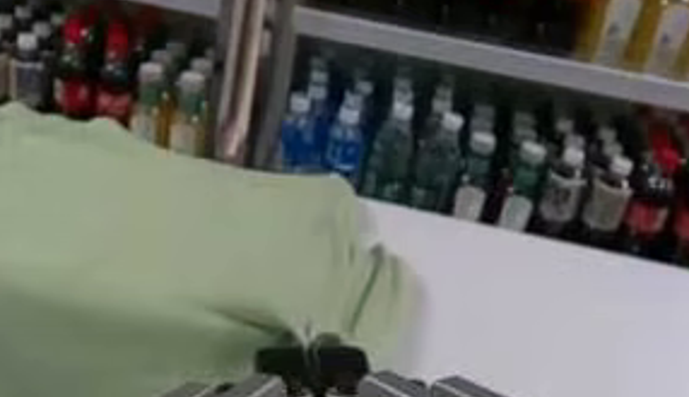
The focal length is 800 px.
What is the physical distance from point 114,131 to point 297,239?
0.170 metres

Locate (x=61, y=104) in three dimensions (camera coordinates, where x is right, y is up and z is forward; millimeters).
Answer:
(-481, 159, 1320)

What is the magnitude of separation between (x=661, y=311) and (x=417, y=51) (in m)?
0.763

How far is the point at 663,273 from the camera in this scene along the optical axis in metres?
0.558

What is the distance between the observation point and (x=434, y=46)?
119.9cm

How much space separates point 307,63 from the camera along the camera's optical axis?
1419mm

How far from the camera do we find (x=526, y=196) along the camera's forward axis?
1.301 meters

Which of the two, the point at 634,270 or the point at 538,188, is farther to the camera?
the point at 538,188

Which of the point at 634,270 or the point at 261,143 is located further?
the point at 261,143

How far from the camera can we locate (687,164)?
50.40 inches

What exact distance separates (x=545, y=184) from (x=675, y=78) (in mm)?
246

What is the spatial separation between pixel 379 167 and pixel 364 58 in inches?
9.69

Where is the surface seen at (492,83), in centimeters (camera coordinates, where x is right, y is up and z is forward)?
(26.3, 20.8, 145.5)

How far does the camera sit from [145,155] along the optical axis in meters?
0.545

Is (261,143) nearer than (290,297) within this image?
No

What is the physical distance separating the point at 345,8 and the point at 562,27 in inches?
12.85

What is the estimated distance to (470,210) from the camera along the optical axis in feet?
4.300

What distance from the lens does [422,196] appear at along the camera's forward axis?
52.22 inches

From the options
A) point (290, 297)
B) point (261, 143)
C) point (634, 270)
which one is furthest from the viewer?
point (261, 143)

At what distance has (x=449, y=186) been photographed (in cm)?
131.5

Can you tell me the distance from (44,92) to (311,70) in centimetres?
46.1

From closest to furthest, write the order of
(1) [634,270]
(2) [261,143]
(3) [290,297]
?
1. (3) [290,297]
2. (1) [634,270]
3. (2) [261,143]

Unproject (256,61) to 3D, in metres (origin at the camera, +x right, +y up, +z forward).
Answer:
(-0.132, 0.202, 1.168)
